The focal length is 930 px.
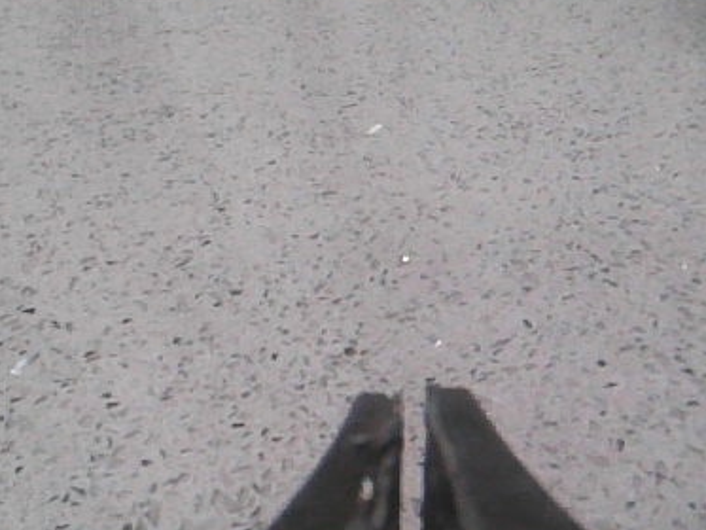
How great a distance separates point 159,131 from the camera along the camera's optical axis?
28.2 centimetres

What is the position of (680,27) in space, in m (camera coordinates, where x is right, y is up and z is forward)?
(0.113, 0.082, 0.314)

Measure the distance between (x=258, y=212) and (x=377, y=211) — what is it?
0.101ft

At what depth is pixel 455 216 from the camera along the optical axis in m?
0.233

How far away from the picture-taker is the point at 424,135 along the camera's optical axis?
267mm

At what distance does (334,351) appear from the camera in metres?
0.197

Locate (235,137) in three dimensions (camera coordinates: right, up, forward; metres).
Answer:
(-0.034, 0.037, 0.275)

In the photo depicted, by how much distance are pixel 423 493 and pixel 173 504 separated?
0.076 metres

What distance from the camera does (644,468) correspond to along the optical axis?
6.51 inches

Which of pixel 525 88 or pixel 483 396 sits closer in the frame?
pixel 483 396

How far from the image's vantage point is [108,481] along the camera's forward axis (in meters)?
0.174

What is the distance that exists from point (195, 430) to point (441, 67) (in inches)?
6.52

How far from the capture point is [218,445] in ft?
0.587

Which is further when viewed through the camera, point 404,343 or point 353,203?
point 353,203

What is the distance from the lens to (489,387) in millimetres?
185

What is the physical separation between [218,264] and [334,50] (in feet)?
0.404

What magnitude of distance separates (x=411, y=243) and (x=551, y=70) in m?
0.102

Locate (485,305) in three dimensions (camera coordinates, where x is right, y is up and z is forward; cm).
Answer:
(2.9, -0.9, 20.4)

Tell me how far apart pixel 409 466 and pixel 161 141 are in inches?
7.55

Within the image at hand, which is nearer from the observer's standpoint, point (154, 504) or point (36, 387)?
point (154, 504)

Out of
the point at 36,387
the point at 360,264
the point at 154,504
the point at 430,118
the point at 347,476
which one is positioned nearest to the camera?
the point at 347,476

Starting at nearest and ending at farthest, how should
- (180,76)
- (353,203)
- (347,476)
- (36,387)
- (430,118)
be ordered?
(347,476)
(36,387)
(353,203)
(430,118)
(180,76)

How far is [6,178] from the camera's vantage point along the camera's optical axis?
265 millimetres
